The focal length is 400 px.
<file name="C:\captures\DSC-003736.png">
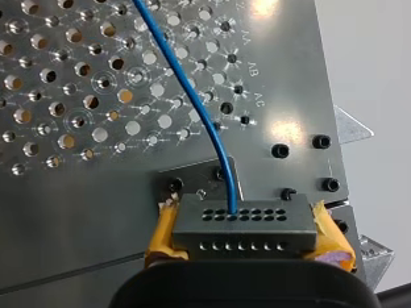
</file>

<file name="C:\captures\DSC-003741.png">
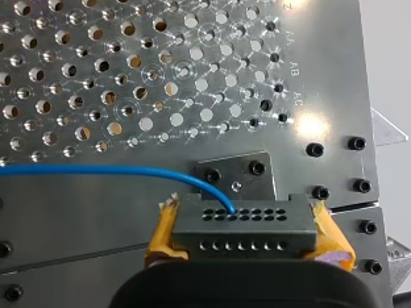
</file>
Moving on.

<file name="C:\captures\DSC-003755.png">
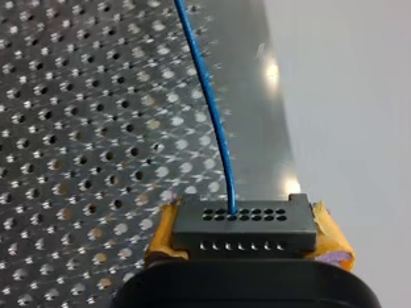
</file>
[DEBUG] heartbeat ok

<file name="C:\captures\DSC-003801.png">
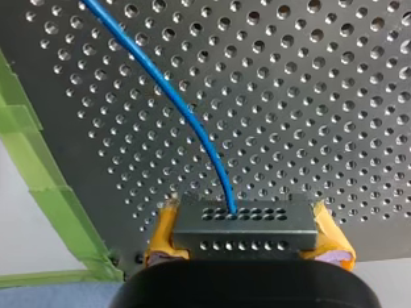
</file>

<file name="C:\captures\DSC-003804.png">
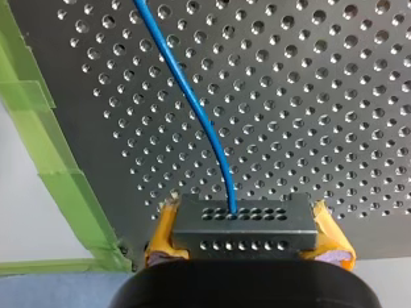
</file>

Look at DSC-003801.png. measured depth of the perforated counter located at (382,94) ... 0.291 m
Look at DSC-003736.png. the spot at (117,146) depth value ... 0.251 m
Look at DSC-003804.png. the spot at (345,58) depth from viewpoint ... 0.273 m
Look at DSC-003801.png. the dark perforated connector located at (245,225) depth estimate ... 0.113 m
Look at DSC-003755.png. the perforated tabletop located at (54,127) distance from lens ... 0.324 m
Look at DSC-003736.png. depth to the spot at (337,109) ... 0.279 m
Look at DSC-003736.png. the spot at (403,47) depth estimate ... 0.285 m
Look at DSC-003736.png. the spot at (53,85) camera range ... 0.245 m
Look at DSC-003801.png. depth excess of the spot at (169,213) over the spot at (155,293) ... 0.051 m
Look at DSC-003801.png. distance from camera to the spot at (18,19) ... 0.289 m
